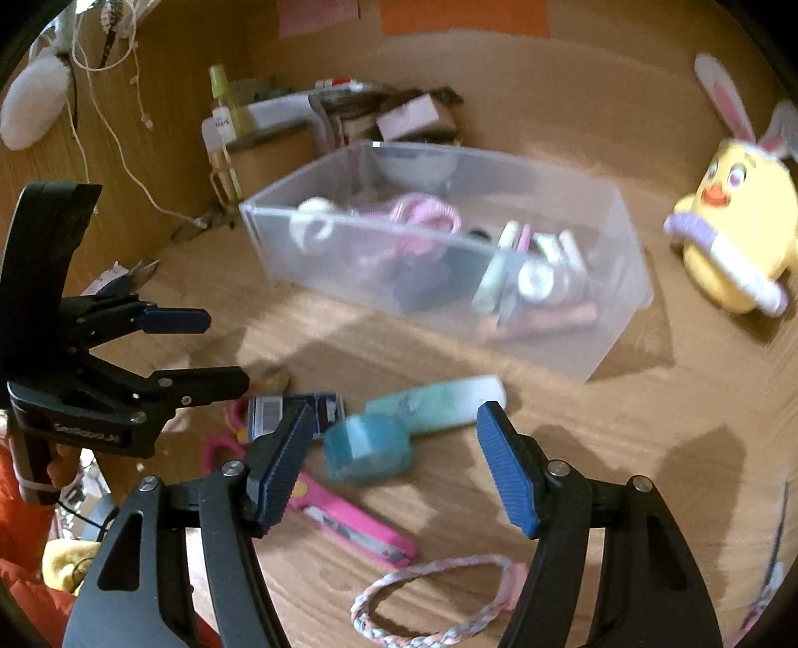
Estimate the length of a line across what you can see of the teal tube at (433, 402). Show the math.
True size ≈ 2.5 cm
Edges: (430, 384), (440, 431)
Size in pixels = √((440 − 430)² + (431 − 384)²) = 48 px
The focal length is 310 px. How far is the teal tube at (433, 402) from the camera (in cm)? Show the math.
Distance = focal length × true size / size in pixels = 310 × 2.5 / 48 = 16.1 cm
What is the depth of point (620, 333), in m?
0.124
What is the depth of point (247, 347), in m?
0.208
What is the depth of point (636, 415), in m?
0.139
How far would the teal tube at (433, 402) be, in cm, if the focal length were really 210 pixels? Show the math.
Distance = focal length × true size / size in pixels = 210 × 2.5 / 48 = 10.9 cm
